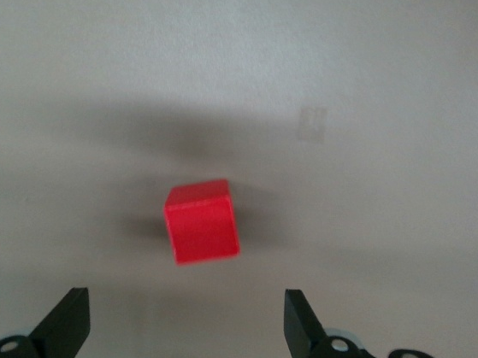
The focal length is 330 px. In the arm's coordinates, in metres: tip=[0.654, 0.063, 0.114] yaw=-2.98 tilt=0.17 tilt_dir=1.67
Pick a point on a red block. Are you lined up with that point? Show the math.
Red block: pixel (199, 214)
Where the gripper would land: (194, 235)
Error right in the picture ≈ 0.004 m
Error up in the picture ≈ 0.014 m
Picture right, in the arm's axes = (cos(yaw), sin(yaw)) = (cos(-2.98), sin(-2.98)) = (-0.987, -0.161)
Picture up, in the arm's axes = (-sin(yaw), cos(yaw)) = (0.161, -0.987)
Move = error right × picture right + error up × picture up = 0.004 × (-0.987, -0.161) + 0.014 × (0.161, -0.987) = (-0.002, -0.014) m
Goal = tip + move = (0.654, 0.063) + (-0.002, -0.014) = (0.652, 0.049) m
Length of the move = √((-0.002)² + (-0.014)²) = 0.014 m
Lined up (within 0.02 m)? 0.014 < 0.02, so yes
